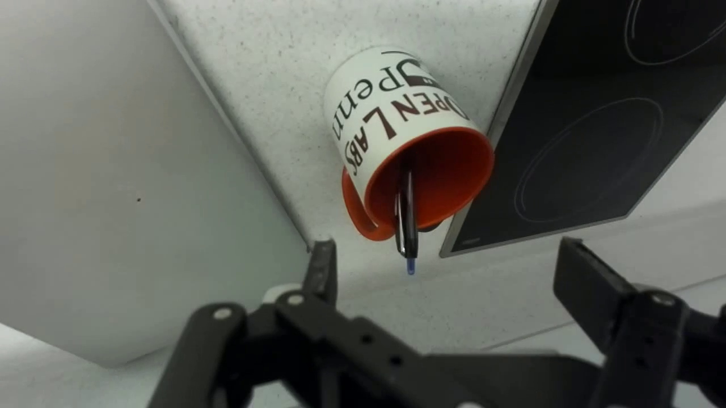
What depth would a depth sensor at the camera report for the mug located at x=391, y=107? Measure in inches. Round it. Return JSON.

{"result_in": 9}

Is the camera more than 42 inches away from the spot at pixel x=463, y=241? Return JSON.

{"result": false}

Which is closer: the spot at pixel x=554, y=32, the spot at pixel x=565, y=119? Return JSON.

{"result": "spot at pixel x=554, y=32"}

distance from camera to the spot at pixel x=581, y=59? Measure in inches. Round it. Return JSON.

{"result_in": 14}

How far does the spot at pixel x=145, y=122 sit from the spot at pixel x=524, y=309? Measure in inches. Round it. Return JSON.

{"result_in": 19}

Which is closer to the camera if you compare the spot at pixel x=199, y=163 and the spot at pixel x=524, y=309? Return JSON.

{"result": "spot at pixel x=199, y=163"}

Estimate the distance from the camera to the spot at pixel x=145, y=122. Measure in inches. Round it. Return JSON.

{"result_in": 10}

